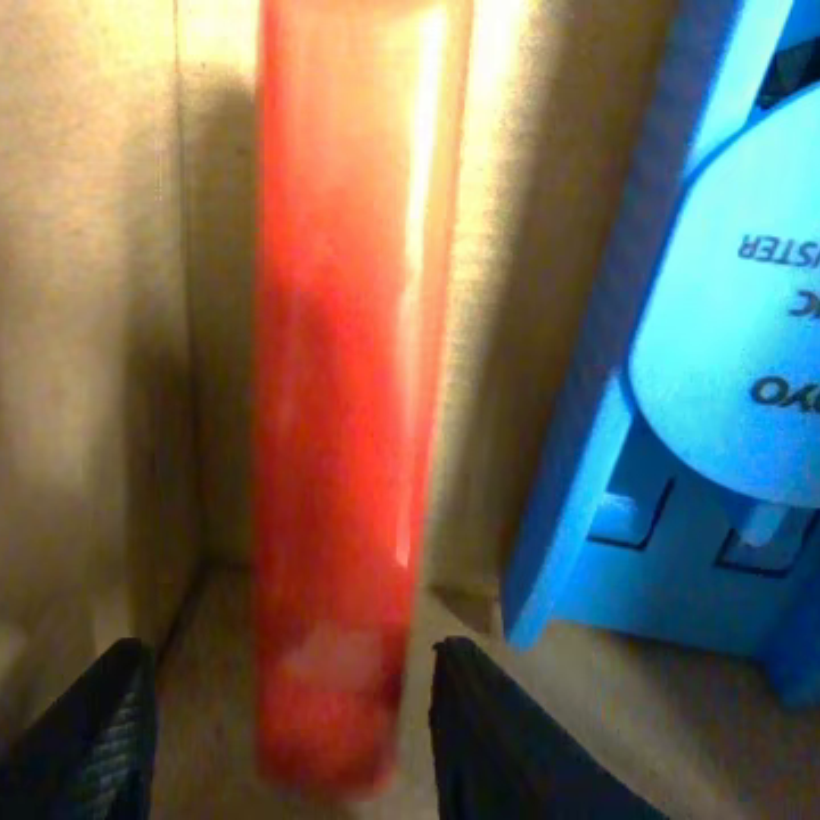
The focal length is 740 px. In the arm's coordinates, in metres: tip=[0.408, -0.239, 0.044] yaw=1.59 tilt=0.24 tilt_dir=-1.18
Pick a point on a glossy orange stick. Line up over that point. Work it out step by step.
Glossy orange stick: at (363, 58)
Spot straight below the gripper: (294, 673)
Error right in the picture ≈ 0.003 m
Error up in the picture ≈ 0.072 m
Picture right, in the arm's axes = (cos(yaw), sin(yaw)) = (cos(1.59), sin(1.59)) = (-0.019, 1.000)
Picture up, in the arm's axes = (-sin(yaw), cos(yaw)) = (-1.000, -0.019)
Move = error right × picture right + error up × picture up = 0.003 × (-0.019, 1.000) + 0.072 × (-1.000, -0.019) = (-0.072, 0.002) m
New position = tip + move = (0.408, -0.239) + (-0.072, 0.002) = (0.336, -0.237) m
Length of the move = √((-0.072)² + 0.002²) = 0.072 m
Lined up already (within 0.02 m)? 0.072 ≥ 0.02, so no
